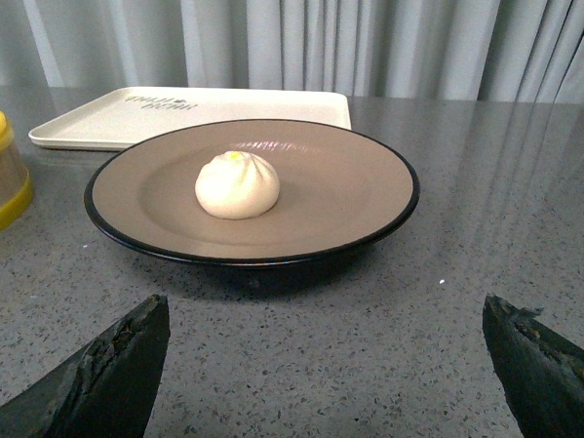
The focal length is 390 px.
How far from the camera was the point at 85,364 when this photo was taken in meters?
0.070

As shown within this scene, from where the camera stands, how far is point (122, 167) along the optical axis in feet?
0.928

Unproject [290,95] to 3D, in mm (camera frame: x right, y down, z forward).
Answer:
(-3, -207, 647)

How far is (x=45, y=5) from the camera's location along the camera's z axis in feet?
2.130

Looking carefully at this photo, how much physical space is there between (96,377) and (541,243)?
315 millimetres

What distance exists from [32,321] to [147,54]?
1.979 ft

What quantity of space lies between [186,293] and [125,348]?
0.163m

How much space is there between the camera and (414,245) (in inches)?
11.19

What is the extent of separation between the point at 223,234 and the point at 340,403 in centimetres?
13.6

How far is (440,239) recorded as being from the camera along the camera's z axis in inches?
11.49

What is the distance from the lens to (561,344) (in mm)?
79

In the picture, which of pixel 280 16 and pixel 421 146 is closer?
pixel 421 146

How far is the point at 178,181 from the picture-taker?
0.307 meters

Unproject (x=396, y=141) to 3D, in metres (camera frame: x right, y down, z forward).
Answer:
(0.129, -0.096, 0.483)

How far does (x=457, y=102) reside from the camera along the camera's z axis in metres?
0.662

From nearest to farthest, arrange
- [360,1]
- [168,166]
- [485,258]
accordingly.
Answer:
[485,258]
[168,166]
[360,1]

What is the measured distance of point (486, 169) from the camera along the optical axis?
41.3cm

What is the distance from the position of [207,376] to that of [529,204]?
312 mm

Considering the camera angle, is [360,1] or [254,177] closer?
[254,177]

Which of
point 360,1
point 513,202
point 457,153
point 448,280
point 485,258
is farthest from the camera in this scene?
point 360,1

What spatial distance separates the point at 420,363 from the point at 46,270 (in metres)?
0.236

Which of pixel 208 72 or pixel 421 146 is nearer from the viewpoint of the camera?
pixel 421 146

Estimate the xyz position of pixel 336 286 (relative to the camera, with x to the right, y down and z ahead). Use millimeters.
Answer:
(28, 42, 243)
